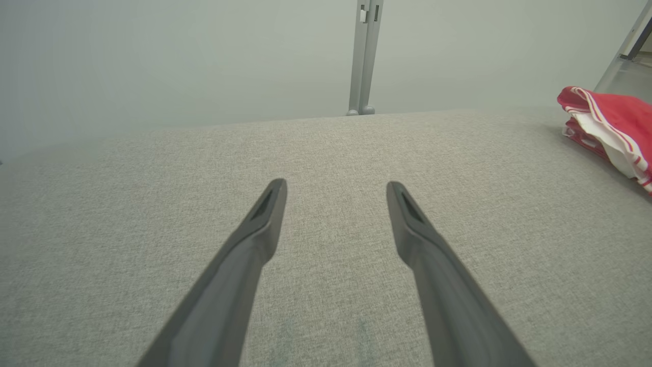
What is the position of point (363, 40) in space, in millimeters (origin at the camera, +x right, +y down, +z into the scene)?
(98, -333, 611)

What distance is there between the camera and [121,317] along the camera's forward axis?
6.13 inches

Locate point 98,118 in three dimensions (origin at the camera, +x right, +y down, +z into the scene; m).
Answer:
(-0.546, -0.136, 0.582)

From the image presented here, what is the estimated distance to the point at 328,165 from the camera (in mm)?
283

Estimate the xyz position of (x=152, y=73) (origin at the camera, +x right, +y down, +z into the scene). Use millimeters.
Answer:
(-388, -229, 552)

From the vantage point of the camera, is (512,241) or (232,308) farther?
(512,241)

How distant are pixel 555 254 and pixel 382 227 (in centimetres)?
14.8

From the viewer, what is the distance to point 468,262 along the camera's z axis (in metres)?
0.19

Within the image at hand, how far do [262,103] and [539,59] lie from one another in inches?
34.43

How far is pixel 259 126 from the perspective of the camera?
37.4 centimetres

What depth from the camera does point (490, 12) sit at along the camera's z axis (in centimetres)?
64.0

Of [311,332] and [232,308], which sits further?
[311,332]

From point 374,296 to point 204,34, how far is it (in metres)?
0.60

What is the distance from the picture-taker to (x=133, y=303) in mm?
163

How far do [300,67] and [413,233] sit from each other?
61.5 centimetres

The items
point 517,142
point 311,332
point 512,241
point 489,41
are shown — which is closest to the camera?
point 311,332

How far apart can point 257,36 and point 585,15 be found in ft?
3.17

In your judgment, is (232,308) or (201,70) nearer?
(232,308)

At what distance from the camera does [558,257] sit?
7.87 inches

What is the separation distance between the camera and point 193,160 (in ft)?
0.94

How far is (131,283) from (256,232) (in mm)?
163

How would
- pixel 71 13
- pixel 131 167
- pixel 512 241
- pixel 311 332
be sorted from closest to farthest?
1. pixel 311 332
2. pixel 512 241
3. pixel 131 167
4. pixel 71 13

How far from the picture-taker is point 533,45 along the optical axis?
0.72 metres
